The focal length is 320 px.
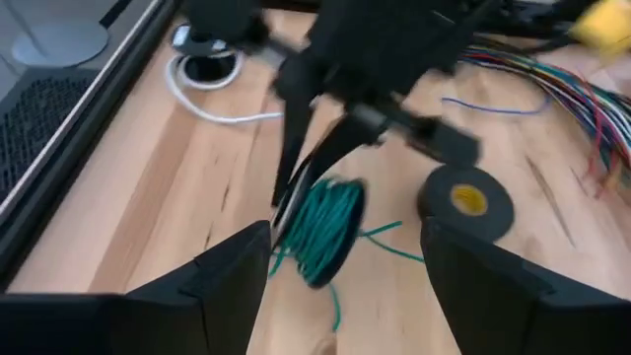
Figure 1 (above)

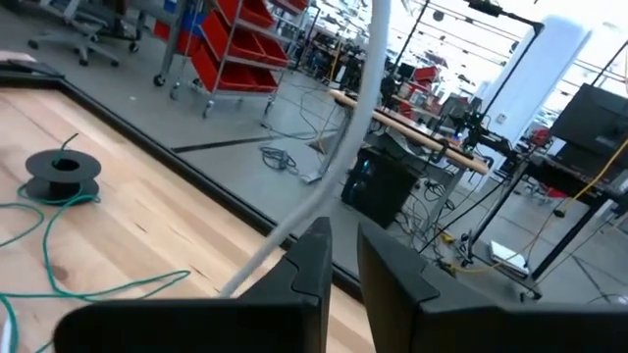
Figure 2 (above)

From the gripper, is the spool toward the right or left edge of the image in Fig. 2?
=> Left
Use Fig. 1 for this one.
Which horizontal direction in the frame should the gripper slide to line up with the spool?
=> Right
